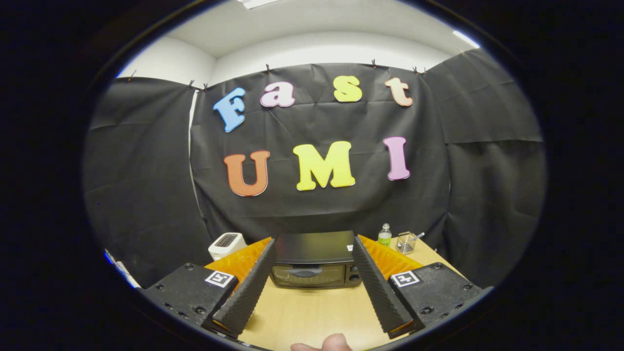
The camera sees the green label near [384, 235] at a depth of 62.0 cm.
Along the camera's viewing axis, the spot at [437, 162] is 88.0 cm out.
Between the small white toaster near [226, 245] and the black box-shaped toaster oven near [314, 261], the more distant from the lens is the small white toaster.
From where the picture was taken, the spot at [346, 274] is about 43.5 cm away.
Of the spot at [204, 232] and the spot at [297, 261], the shallower in depth is the spot at [297, 261].
From the viewpoint of this photo, the spot at [295, 133] is 91.8 cm away.
